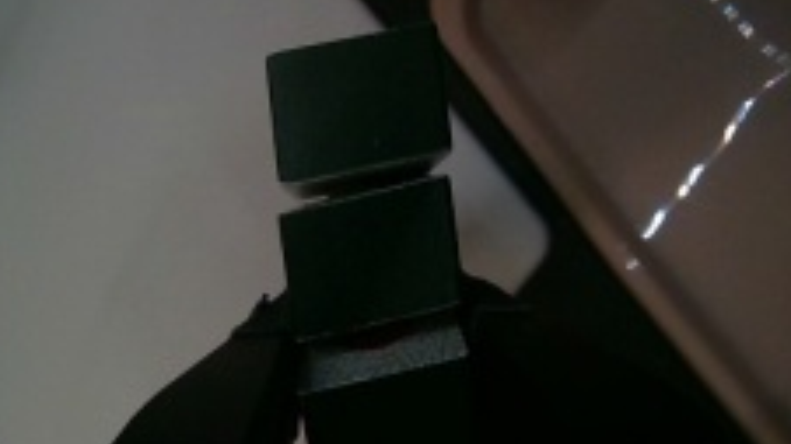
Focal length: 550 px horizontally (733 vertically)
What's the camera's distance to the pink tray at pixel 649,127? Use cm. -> 20.4 cm.
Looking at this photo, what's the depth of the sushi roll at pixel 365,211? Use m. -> 0.100 m.
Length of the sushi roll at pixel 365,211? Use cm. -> 3.1 cm.
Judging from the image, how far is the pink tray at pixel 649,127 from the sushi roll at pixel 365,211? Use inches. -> 6.0 in.
